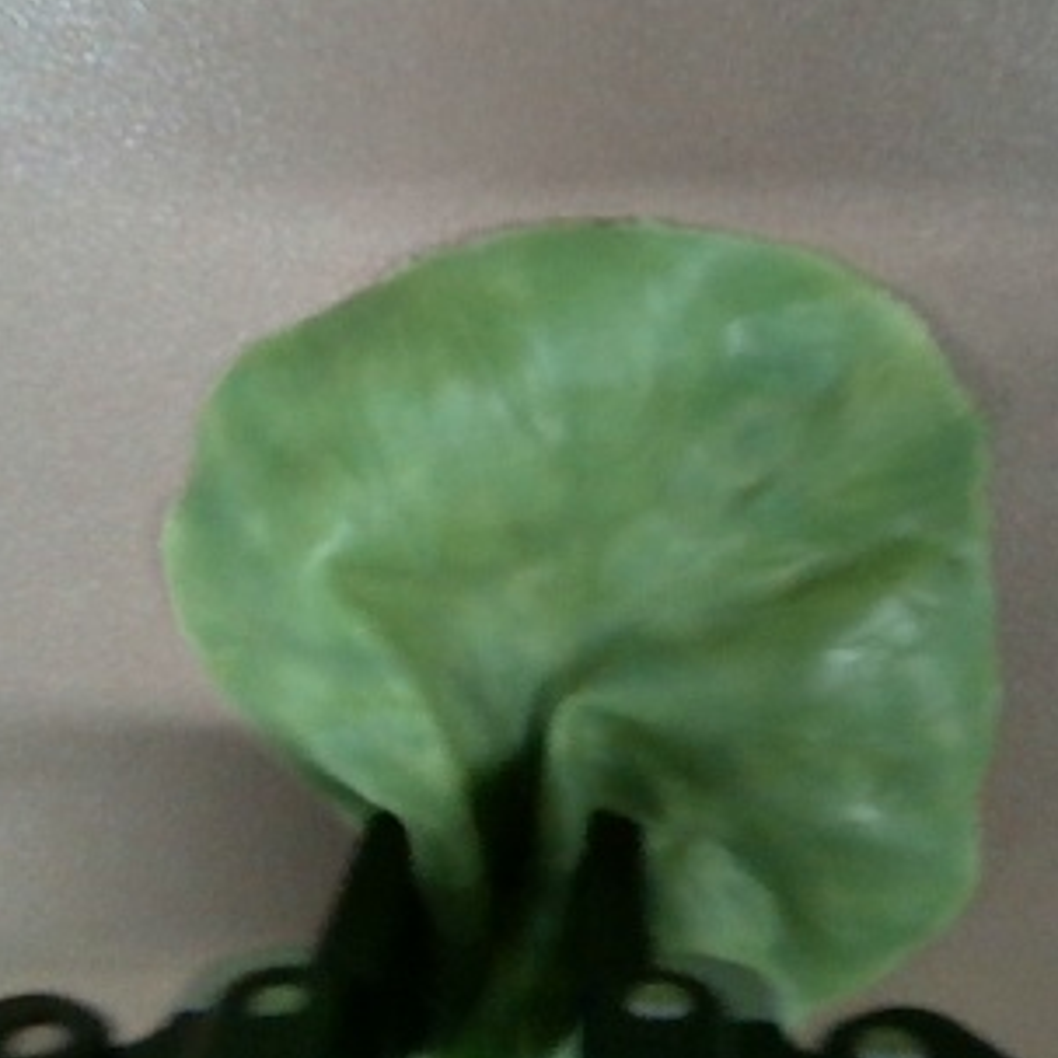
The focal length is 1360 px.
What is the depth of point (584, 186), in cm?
12.5
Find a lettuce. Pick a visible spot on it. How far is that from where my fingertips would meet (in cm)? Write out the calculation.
Where the fingertips would meet: at (502, 938), depth ≈ 16.4 cm
Lettuce: at (588, 518), depth ≈ 13.6 cm
Forward = object depth - fingertip depth = 13.6 - 16.4 = -2.8 cm
Right of the fingertips ≈ 1.0 cm
Down from the fingertips ≈ -5.3 cm
Straight-line distance = √(forward² + right² + down²) = √((-2.8)² + 1.0² + (-5.3)²) = 6.1 cm
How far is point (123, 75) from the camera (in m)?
0.122
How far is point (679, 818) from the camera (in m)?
0.143
